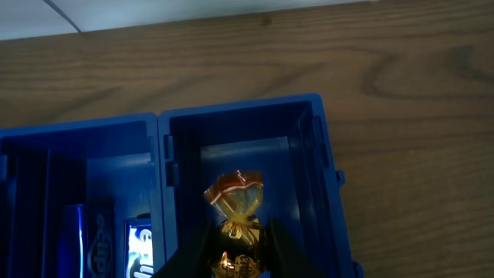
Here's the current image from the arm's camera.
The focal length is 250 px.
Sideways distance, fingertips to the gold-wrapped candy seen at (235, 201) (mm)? It comes to 4mm left.
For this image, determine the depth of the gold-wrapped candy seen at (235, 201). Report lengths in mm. Roughly 88mm from the viewpoint.
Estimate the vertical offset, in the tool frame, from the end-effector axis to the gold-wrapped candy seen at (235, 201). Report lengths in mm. Nudge it 14mm up.
